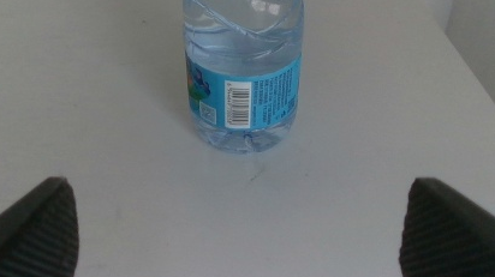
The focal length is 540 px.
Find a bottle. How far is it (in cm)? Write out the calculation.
Position in the image: (242, 1)
Opposite edges: (183, 3), (302, 3)
Span in the image = 302 - 183 = 119 px
Physical span ≈ 6.1 cm
Depth = focal length * physical span / span in the image = 540 * 6.1 / 119 = 27.7 cm
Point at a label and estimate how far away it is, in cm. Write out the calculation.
Position in the image: (239, 103)
Opposite edges: (189, 93), (297, 92)
Span in the image = sqrt((297 - 189)^2 + (93 - 92)^2) = 108 px
Physical span ≈ 6.0 cm
Depth = focal length * physical span / span in the image = 540 * 6.0 / 108 = 30.0 cm
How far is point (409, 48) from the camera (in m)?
0.414
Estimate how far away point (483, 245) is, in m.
0.086
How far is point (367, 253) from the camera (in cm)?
27.1
